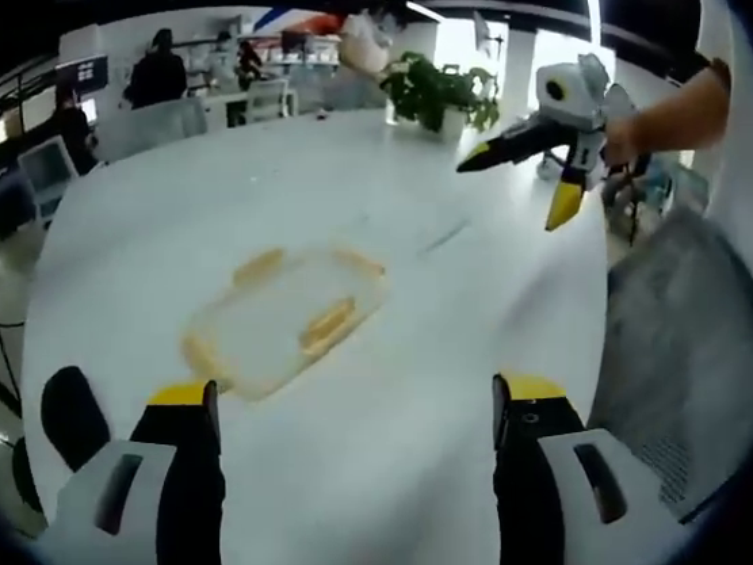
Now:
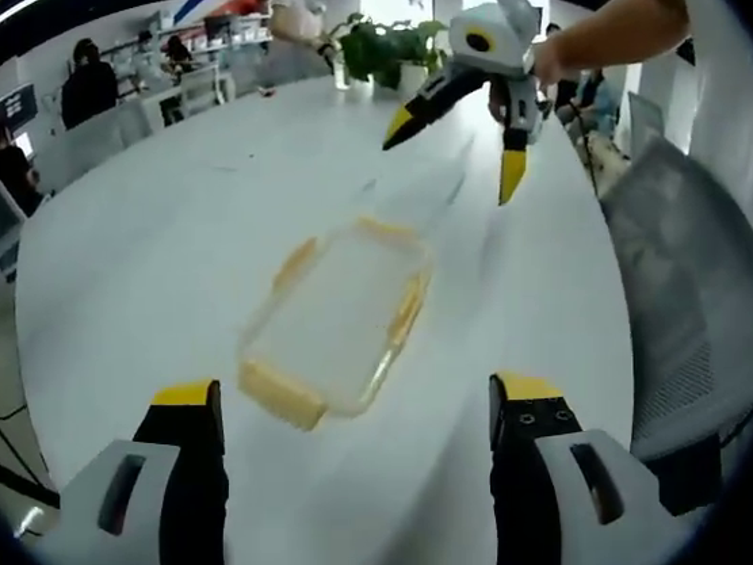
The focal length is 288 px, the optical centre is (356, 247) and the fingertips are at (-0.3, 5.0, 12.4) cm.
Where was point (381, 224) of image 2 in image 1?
[356, 252]
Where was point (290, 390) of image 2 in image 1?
[213, 366]
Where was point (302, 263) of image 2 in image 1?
[269, 268]
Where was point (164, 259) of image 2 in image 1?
[173, 241]
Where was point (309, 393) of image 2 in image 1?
[225, 372]
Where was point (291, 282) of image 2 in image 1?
[254, 282]
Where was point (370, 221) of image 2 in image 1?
[348, 248]
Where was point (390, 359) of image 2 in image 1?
[303, 365]
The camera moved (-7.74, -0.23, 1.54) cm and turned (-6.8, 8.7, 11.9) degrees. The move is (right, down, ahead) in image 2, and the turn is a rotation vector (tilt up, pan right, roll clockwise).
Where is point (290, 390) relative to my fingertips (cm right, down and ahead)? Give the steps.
Same point in image 1: (213, 366)
Lens distortion: too large to triangulate
Estimated depth ≈ 16.6 cm
Right of the camera ≈ -4.3 cm
Down from the camera ≈ 9.2 cm
From the fingertips = (right, down, depth) - fingertips = (-4.3, 9.2, 16.6) - (-0.3, 5.0, 12.4) = (-4.0, 4.2, 4.2) cm
If I closed now, would that point be between the fingertips? no
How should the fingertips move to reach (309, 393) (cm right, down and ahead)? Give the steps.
Same point in image 1: (225, 372)
Lens distortion: too large to triangulate
Estimated depth ≈ 16.3 cm
Right of the camera ≈ -3.0 cm
Down from the camera ≈ 9.2 cm
From the fingertips = (right, down, depth) - fingertips = (-3.0, 9.2, 16.3) - (-0.3, 5.0, 12.4) = (-2.7, 4.2, 3.9) cm
If I closed now, would that point be between the fingertips? no
